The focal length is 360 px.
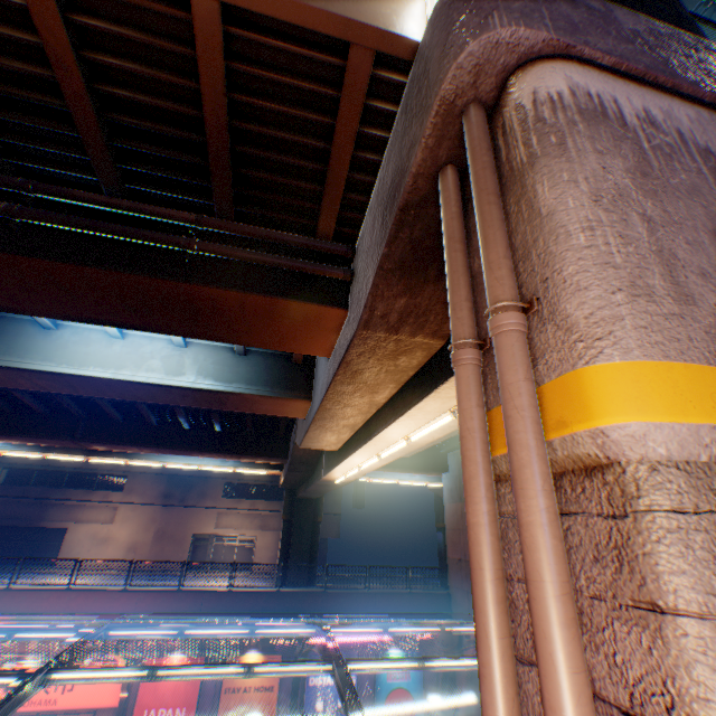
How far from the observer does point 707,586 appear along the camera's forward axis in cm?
147

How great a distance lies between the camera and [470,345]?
9.12ft

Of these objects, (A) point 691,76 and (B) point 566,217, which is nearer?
(B) point 566,217

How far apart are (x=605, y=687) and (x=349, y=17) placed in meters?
5.91

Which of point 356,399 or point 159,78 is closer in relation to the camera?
point 159,78

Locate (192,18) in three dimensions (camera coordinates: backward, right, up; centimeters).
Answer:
(-419, -193, 397)

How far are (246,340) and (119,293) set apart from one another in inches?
95.4

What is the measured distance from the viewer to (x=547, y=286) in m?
2.25

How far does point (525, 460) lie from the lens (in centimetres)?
191

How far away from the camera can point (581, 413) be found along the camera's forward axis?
1.88m

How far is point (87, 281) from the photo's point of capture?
603 cm

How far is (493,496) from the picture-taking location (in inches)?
91.9

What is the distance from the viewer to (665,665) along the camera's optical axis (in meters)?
1.45

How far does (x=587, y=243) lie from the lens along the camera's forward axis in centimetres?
219

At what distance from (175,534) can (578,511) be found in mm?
42881

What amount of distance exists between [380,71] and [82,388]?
1192 cm

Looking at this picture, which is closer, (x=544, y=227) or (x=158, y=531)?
(x=544, y=227)

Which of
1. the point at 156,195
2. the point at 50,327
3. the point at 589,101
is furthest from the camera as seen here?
the point at 50,327

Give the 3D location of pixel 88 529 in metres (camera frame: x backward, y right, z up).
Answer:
(-34.59, -26.00, -16.59)

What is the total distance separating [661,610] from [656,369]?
1.07 m

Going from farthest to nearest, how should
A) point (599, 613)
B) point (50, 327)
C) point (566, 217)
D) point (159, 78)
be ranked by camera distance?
point (50, 327) > point (159, 78) > point (566, 217) > point (599, 613)

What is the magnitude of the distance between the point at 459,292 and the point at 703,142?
239 centimetres

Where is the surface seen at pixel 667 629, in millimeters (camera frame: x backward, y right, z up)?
(-1474, 1273, -1117)
